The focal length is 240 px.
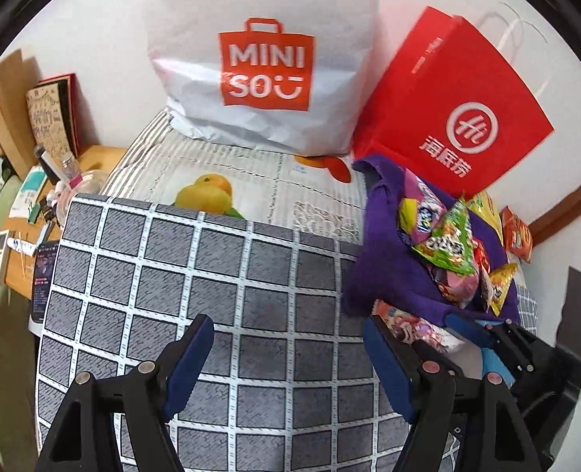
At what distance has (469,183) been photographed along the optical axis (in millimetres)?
312

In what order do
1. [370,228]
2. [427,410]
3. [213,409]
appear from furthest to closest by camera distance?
[370,228], [213,409], [427,410]

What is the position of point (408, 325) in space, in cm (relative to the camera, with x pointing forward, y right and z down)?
(19.3, 10.9, 8.1)

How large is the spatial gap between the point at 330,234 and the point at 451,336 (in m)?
0.171

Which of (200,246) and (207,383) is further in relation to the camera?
(200,246)

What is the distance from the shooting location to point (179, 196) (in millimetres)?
214

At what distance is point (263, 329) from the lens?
176 millimetres

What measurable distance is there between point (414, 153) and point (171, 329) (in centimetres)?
35.7

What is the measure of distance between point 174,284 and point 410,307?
0.204m

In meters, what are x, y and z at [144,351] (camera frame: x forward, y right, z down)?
(0.137, -0.106, 0.081)

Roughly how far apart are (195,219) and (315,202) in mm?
134

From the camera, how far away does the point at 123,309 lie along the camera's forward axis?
146 millimetres

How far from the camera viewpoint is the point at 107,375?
0.375 feet

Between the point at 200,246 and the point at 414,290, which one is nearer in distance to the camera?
the point at 200,246

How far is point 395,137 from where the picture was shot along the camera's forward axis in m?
0.289

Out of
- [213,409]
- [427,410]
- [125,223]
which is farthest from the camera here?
[125,223]

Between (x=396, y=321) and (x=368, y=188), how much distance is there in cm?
18.6

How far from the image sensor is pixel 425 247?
22.2 cm

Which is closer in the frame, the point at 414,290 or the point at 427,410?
the point at 427,410

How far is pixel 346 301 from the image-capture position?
0.671 feet

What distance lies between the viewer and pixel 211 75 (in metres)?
0.195

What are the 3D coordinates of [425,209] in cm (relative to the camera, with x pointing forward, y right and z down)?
(23.4, 14.6, -3.1)
